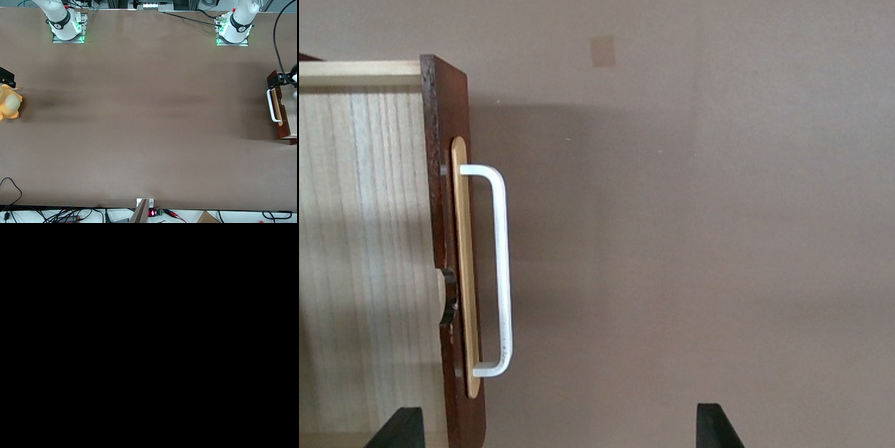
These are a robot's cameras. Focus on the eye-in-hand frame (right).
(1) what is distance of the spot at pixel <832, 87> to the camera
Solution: 46.2 cm
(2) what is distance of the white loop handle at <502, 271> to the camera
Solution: 34.3 cm
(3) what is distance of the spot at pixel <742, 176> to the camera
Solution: 48.2 cm
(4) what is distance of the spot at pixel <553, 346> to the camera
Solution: 52.6 cm
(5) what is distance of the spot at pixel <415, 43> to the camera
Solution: 46.7 cm
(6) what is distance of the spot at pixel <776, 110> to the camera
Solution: 46.8 cm
